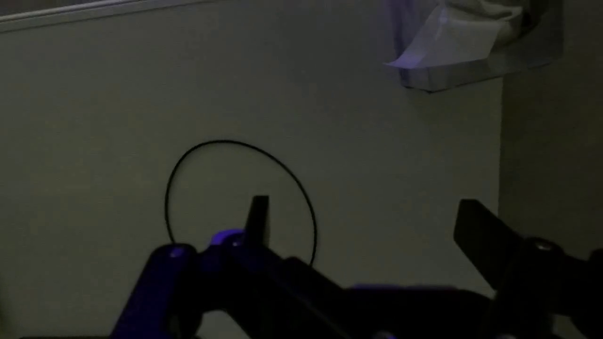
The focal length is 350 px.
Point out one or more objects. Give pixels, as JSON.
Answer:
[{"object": "cable", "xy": [222, 141]}]

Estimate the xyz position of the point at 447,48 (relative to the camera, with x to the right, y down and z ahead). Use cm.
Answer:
(11.5, -9.8, 27.6)

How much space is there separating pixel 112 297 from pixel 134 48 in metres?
0.378

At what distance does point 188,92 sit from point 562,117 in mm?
1055

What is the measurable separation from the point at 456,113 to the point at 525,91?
0.707 metres

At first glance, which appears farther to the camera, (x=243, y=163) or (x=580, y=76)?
(x=580, y=76)

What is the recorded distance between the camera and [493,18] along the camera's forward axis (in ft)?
0.942

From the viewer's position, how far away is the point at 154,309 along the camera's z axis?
84mm

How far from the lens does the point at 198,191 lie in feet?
1.608

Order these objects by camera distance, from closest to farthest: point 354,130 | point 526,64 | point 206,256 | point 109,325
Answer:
point 206,256 < point 526,64 < point 354,130 < point 109,325

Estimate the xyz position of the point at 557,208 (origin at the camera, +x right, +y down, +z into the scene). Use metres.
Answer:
(0.782, 0.114, 1.064)

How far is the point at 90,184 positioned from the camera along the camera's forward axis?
0.495 m

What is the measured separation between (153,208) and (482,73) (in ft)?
1.459

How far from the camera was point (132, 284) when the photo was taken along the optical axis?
0.534 metres

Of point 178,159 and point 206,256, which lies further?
point 178,159

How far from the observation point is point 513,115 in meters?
1.007

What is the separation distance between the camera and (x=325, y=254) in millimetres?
506

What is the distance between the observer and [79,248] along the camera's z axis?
52.2 centimetres
